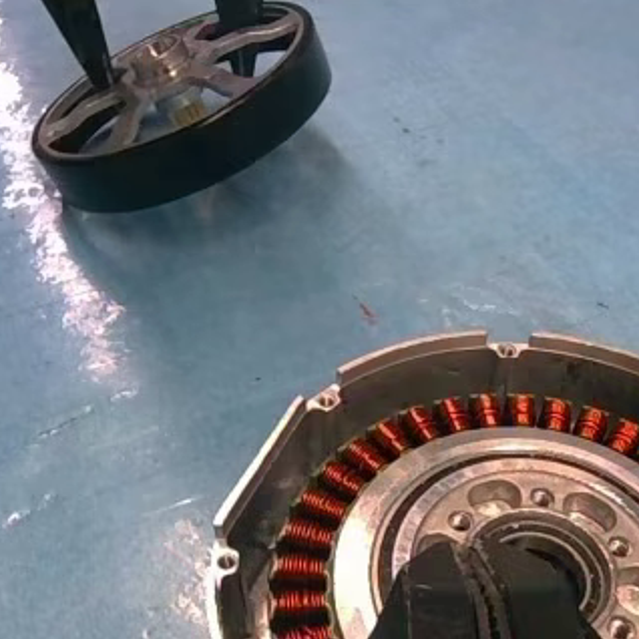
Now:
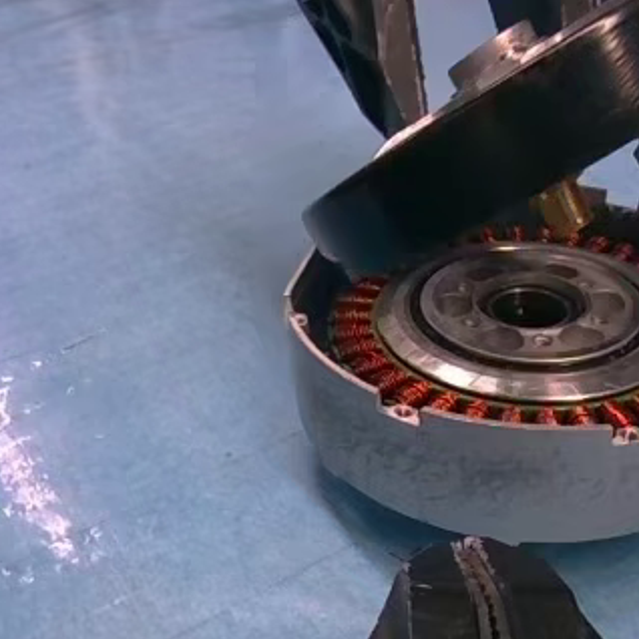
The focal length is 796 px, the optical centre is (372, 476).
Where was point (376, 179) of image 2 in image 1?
moved
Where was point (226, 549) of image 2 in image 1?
out of view
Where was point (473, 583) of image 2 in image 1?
on the gripper
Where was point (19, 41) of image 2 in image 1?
out of view
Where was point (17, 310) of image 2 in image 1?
out of view
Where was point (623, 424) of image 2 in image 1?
out of view
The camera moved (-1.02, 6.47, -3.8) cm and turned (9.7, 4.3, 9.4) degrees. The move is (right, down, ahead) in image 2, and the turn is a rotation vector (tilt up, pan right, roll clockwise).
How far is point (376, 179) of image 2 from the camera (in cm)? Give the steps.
Same point in image 1: it moved, so can't triangulate
Depth by eye ≈ 11.7 cm
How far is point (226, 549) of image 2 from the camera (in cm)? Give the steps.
Same point in image 1: out of view, so can't triangulate
Depth by eye ≈ 15.3 cm
